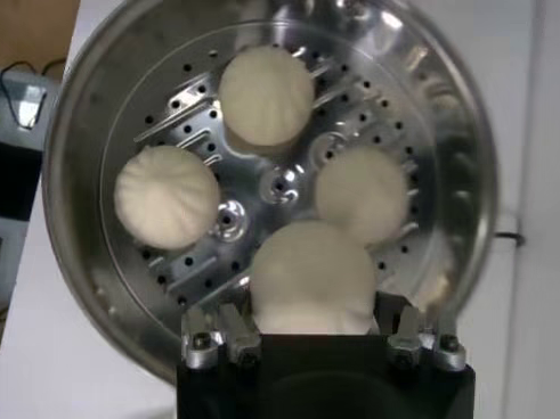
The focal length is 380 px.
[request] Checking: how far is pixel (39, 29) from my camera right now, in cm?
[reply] The depth is 123.9 cm.
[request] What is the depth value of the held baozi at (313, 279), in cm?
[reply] 21.0 cm from the camera.
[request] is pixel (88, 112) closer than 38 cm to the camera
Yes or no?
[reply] yes
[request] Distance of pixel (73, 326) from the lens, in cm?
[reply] Approximately 43.0 cm.
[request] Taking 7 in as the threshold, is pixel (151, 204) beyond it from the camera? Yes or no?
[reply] yes
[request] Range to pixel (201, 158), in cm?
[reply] Looks like 31.4 cm.
